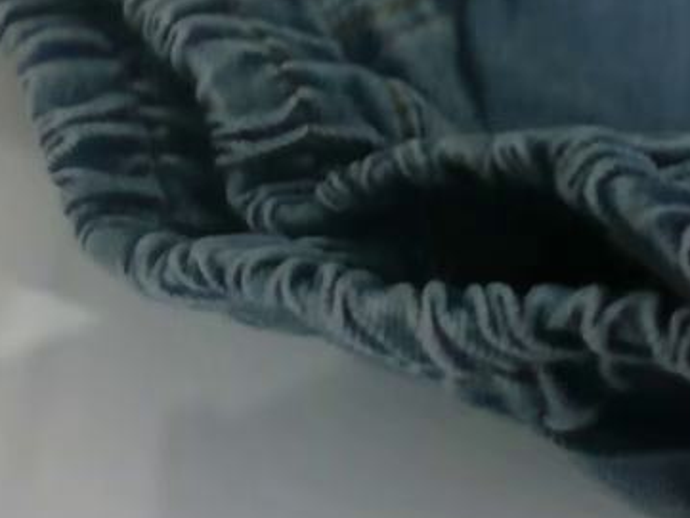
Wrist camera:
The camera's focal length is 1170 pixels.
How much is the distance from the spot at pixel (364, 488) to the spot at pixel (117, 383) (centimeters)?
5.8cm

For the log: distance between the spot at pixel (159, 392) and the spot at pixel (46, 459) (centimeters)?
2.4cm

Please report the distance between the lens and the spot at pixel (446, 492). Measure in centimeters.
25.8cm

